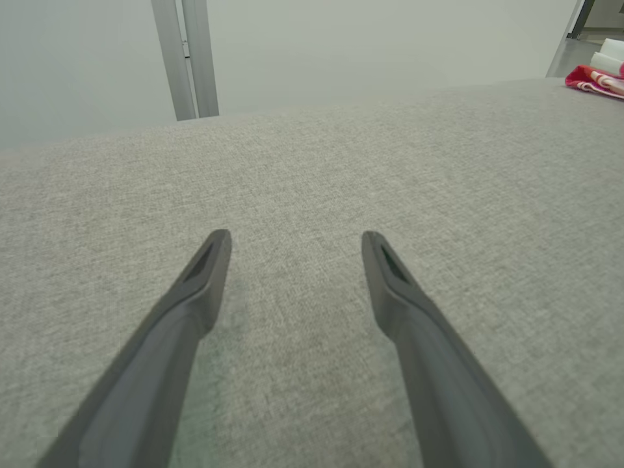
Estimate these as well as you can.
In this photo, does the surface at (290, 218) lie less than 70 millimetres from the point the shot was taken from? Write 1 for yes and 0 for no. 0
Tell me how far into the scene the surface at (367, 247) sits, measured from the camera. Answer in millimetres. 103 millimetres
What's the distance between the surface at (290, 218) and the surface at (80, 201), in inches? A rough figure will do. 4 inches
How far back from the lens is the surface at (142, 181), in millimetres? 163 millimetres
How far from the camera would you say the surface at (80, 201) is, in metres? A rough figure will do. 0.15 metres
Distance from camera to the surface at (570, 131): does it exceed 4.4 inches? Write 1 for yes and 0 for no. 1
